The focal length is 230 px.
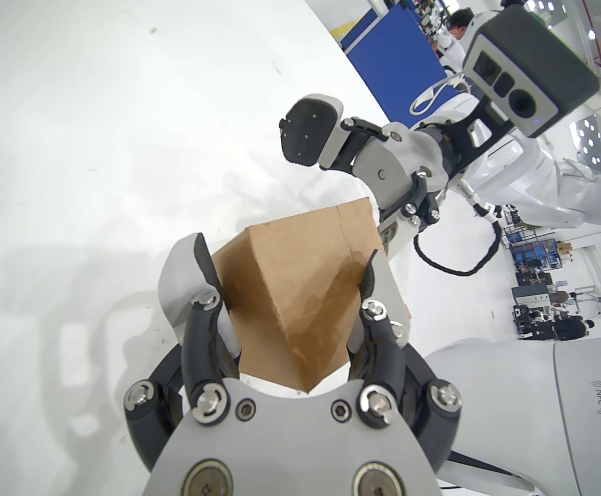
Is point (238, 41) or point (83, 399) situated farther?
point (238, 41)

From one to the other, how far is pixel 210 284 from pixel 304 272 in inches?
1.67

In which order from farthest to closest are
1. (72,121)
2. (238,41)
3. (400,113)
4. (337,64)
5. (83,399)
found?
(400,113) > (337,64) > (238,41) > (72,121) > (83,399)

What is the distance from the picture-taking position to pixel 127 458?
10.7cm

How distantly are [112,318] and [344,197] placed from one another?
0.285 meters

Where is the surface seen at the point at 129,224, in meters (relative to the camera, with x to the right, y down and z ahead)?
(-0.104, -0.019, 0.140)

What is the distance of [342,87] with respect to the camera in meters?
0.420

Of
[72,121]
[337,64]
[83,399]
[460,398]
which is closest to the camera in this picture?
[460,398]

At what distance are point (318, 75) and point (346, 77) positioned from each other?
120 millimetres

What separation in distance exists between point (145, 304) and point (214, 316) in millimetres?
78

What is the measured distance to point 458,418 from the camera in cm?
6.5

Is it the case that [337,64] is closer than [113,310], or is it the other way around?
[113,310]

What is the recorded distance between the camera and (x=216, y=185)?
188mm

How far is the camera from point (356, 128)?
171 mm

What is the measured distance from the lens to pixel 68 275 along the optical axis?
0.114m

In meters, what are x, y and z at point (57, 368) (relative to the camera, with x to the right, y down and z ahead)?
(-0.116, 0.057, 0.101)

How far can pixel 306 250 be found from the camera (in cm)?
11.0

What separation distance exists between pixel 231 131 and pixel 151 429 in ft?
0.757

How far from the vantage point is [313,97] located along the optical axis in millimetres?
159

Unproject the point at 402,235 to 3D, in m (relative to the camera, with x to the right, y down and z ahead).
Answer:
(0.075, -0.013, 0.152)

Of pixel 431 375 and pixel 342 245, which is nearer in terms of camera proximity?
pixel 431 375

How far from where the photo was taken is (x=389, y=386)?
0.206 ft
